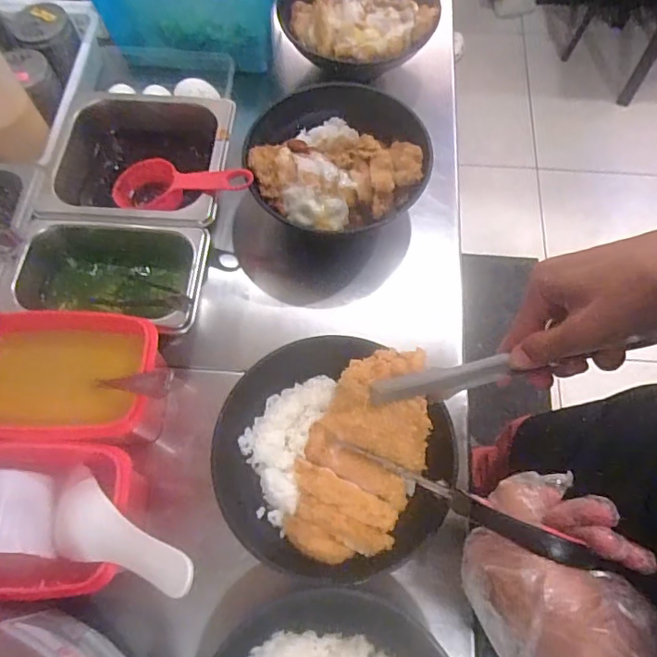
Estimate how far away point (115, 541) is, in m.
0.337
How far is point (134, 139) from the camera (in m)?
0.507
